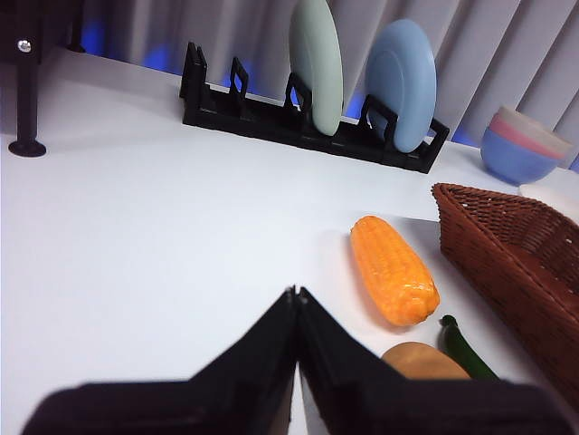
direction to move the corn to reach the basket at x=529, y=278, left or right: right
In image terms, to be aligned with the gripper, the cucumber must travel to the left.
